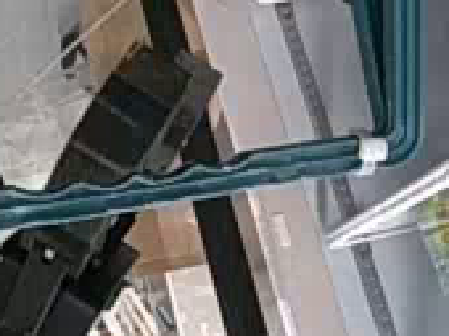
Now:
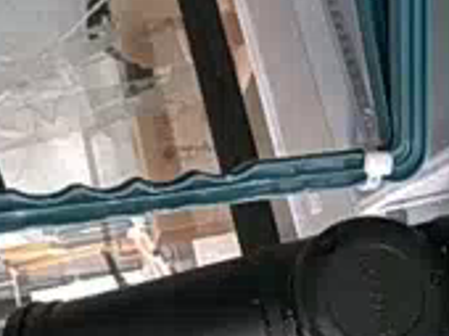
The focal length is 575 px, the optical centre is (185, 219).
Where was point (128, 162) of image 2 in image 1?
hidden
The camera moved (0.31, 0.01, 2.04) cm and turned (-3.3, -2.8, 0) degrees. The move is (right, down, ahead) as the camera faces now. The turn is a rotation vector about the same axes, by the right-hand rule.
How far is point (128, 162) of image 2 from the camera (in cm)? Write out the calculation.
In image 1: hidden, so can't triangulate
Estimated depth ~ 139.0 cm
